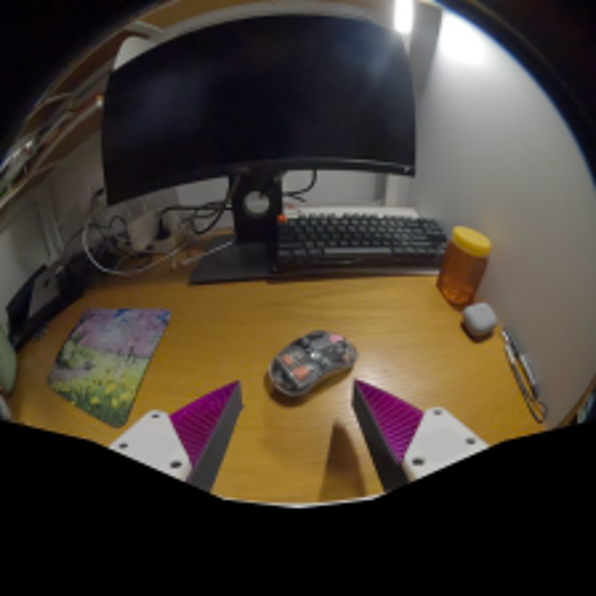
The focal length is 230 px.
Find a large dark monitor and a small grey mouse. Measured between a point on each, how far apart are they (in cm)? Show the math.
Large dark monitor: at (251, 102), depth ≈ 24.1 cm
Small grey mouse: at (312, 357), depth ≈ 23.4 cm
Offset in the image plane ≈ 35.5 cm
Depth offset = 24.1 - 23.4 = 0.7 cm
Total distance = sqrt(offset in the image plane^2 + depth offset^2) = sqrt(35.5^2 + 0.7^2) = 35.5 cm
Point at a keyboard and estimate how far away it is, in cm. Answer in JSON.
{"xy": [331, 246], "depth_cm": 37.7}
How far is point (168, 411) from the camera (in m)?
0.209
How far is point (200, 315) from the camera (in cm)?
33.4
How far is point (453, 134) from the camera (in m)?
0.292
